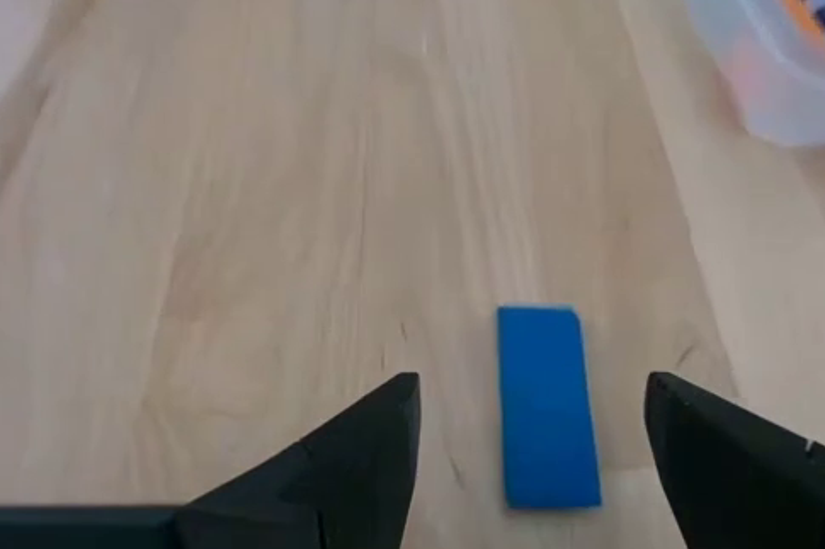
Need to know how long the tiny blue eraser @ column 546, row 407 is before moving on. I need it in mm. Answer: 48 mm
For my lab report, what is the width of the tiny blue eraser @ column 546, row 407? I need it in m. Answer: 0.020 m
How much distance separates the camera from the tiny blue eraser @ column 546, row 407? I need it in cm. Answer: 12.6 cm
